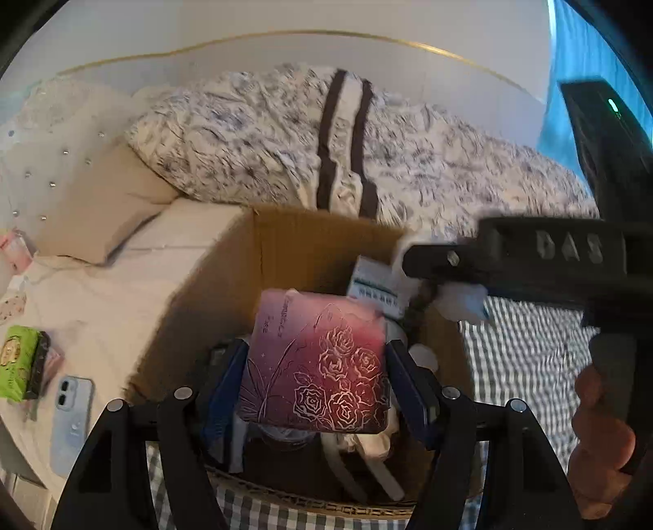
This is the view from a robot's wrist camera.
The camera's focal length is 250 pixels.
Operator: How far from the camera would you say the patterned duvet located at <286, 135> is?
Robot: 0.600 m
Operator: Which is at less depth: the surface at <211, 394> or the open cardboard box located at <327, 232>?
Robot: the surface at <211, 394>
Operator: I'm trying to figure out if the surface at <408, 223> or the surface at <403, 74> is closer to the camera. Which?
Robot: the surface at <408, 223>
